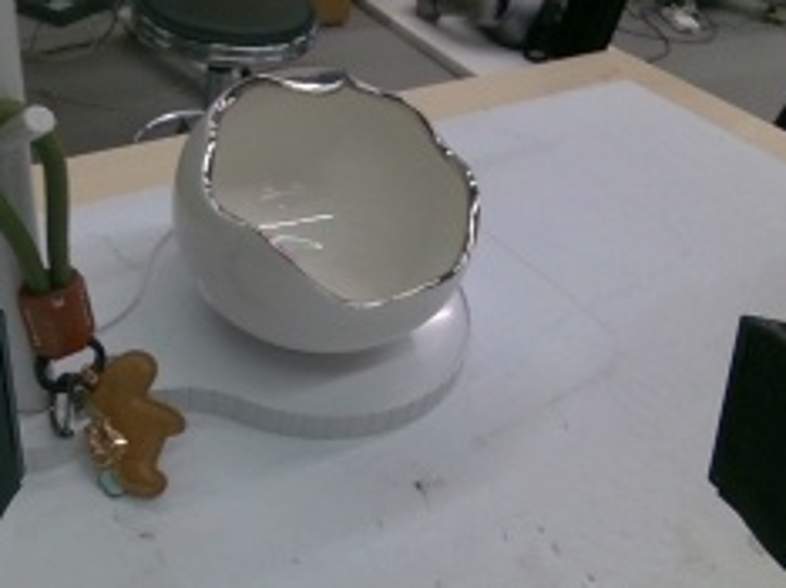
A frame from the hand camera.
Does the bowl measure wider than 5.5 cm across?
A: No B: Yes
B
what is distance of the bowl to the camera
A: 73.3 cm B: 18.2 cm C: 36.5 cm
C
